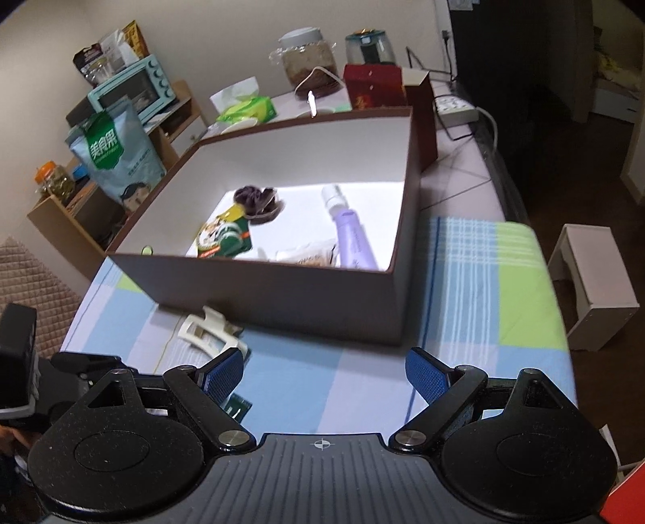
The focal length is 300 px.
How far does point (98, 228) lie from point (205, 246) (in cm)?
106.9

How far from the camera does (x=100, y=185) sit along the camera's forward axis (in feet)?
1.485

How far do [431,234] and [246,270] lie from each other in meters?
0.220

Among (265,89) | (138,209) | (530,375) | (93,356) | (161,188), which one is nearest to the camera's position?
(530,375)

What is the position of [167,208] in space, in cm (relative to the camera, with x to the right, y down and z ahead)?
(-22.7, -10.4, 39.3)

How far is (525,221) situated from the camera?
0.316 meters

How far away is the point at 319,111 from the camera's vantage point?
0.503 m

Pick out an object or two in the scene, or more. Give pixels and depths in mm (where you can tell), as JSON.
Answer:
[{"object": "red tin", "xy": [372, 91], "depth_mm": 337}, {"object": "box", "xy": [281, 290], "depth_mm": 239}, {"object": "dark scrunchie", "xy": [258, 199], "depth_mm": 410}, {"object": "white stool", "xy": [596, 282]}, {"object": "green sachet", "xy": [224, 238], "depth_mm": 389}, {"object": "power strip", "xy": [455, 107], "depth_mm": 460}]

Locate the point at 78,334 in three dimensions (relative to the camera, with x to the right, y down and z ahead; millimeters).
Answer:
(-460, 104, 422)

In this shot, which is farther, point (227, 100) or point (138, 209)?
point (227, 100)

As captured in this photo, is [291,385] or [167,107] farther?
[167,107]

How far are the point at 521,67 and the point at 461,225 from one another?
784 mm

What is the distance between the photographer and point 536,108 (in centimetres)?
69.9

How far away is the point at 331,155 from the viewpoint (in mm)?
395

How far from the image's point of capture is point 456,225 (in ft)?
1.090

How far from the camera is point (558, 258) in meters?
0.849

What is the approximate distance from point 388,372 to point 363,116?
294 mm

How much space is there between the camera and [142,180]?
45.9 cm
